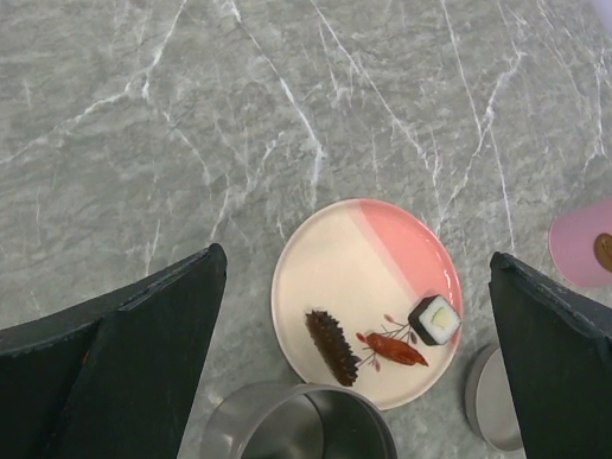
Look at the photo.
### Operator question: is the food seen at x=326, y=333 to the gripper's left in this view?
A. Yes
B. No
A.

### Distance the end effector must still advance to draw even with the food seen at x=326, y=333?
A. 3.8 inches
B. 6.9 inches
A.

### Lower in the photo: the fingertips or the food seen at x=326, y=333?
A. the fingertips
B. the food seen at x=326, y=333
B.

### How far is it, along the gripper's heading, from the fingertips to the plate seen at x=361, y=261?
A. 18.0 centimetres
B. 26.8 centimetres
A.

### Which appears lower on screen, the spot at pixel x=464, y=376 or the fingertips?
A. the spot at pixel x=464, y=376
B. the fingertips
A.

